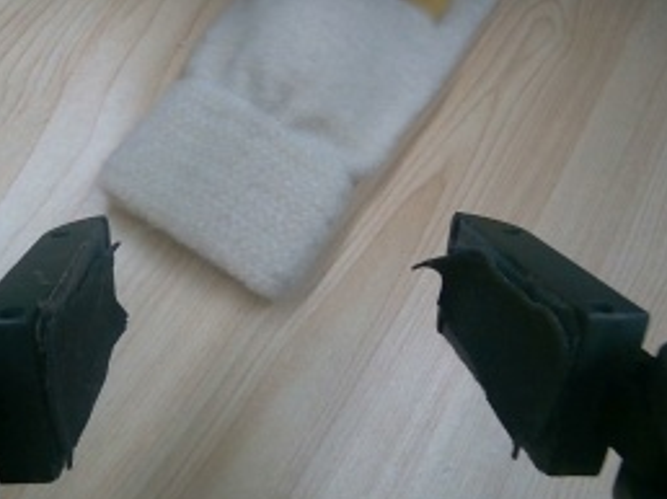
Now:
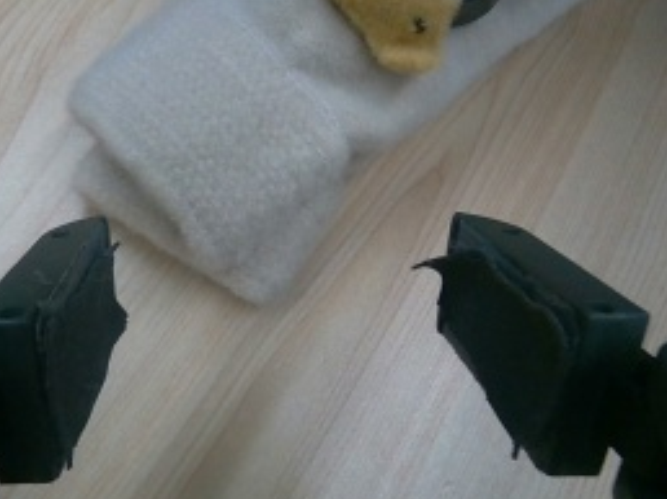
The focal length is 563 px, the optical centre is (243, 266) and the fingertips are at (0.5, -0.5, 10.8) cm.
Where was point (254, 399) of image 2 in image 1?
[266, 388]
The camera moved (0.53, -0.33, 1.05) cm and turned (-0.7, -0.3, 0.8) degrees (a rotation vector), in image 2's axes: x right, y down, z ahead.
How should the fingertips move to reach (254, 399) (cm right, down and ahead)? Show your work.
Same point in image 1: (266, 388)
Lens distortion: small
Without the rotation = (266, 388) rotated by (0.7, 0.3, -0.8) degrees = (271, 380)
Parallax in y = 380 − 399 = -19 px
Pixels from centre = 380 − 266 = 114 px
Depth = (focal length × move down − pixels from centre × move ahead) ÷ parallax = (563 × (-0.33) − 114 × 1.05) ÷ (-19) = (-185.79 − 119.7) ÷ (-19) = -305.49 ÷ (-19) = 16.1 cm
Right of the camera = (x − centre x) × depth ÷ focal length = (254 − 243) × 16.1 ÷ 563 = 0.3 cm
Down from the camera = (y − centre y) × depth ÷ focal length = (399 − 266) × 16.1 ÷ 563 = 3.8 cm
From the fingertips = (right, down, depth) − fingertips = (0.3, 3.8, 16.1) − (0.5, -0.5, 10.8) = (-0.2, 4.3, 5.3) cm
Is that point where the fingertips would close? no
